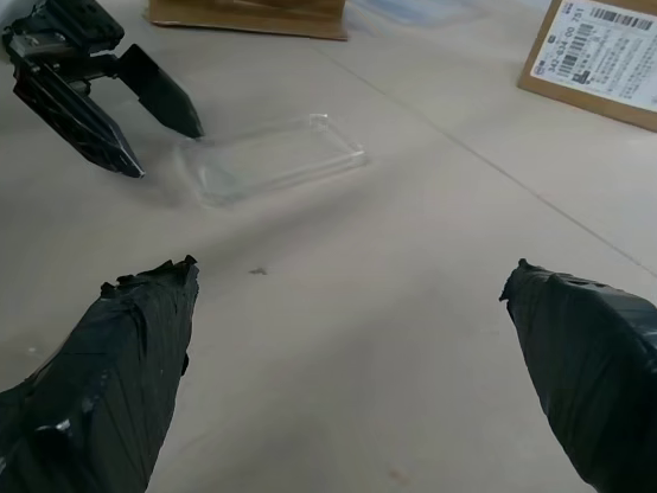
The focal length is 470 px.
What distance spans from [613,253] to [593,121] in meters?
0.185

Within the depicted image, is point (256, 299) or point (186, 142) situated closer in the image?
point (256, 299)

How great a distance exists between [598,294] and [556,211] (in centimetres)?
25.7

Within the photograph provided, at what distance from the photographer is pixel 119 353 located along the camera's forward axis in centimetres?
6.3

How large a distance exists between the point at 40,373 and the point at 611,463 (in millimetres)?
81

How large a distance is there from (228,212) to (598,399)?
8.79 inches

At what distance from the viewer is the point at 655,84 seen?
1.291 feet

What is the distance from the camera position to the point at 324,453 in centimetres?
17.6

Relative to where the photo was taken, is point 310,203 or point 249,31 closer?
point 310,203

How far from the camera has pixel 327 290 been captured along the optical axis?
0.775 ft

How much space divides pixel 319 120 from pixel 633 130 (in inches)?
10.99

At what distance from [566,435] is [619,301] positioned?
0.024 metres

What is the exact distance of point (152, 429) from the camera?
73 millimetres

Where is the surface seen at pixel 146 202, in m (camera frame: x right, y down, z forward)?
(-0.104, -0.026, 0.262)

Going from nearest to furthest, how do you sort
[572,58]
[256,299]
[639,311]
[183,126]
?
[639,311] → [256,299] → [183,126] → [572,58]

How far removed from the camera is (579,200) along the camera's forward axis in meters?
0.320

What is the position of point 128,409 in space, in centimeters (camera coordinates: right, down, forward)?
(-2.8, 2.3, 6.5)

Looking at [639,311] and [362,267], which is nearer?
[639,311]

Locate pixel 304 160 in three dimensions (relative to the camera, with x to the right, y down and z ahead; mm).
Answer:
(-16, -57, 311)

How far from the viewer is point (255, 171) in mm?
296

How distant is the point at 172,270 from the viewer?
0.090 metres

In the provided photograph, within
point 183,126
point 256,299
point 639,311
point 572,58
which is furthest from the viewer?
point 572,58

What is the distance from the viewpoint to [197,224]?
0.844 feet
